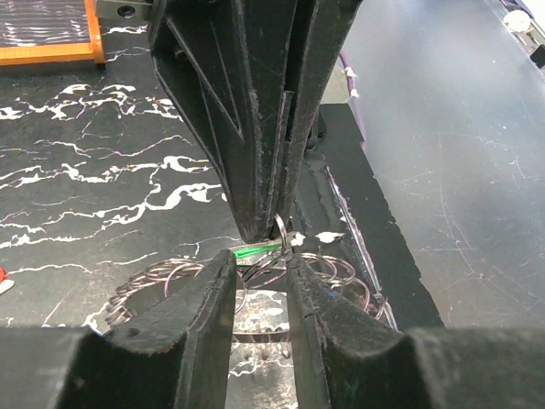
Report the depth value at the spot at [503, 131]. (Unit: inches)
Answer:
About 22.0 in.
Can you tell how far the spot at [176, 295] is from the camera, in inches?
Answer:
About 3.9 in.
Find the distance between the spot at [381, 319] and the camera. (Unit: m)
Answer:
About 0.378 m.
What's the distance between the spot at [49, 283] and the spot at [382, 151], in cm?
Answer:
About 38.7 cm.
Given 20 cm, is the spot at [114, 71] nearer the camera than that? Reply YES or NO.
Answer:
NO.
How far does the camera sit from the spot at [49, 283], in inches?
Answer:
About 13.2 in.
